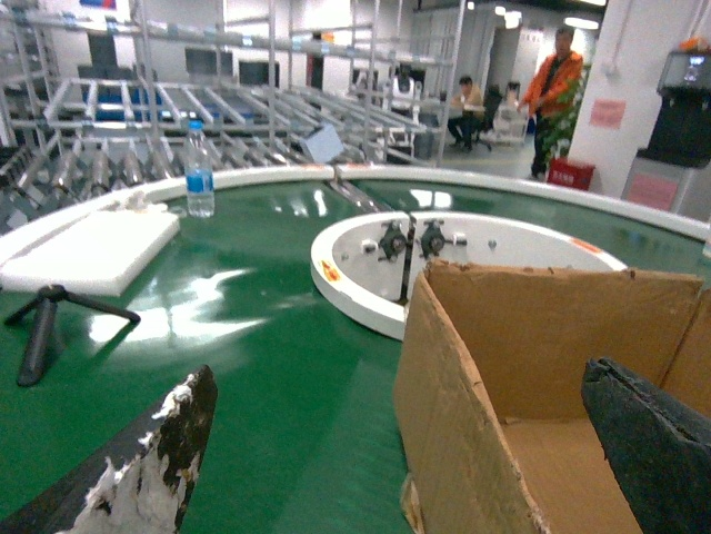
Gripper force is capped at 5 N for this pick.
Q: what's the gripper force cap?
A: 5 N
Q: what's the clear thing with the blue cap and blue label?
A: a plastic water bottle
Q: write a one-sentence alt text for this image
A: An open cardboard box and a few other items sit by a curved green conveyor in an industrial workspace.
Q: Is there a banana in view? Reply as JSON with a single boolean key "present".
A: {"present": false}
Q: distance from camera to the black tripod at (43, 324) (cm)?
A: Roughly 55.0 cm
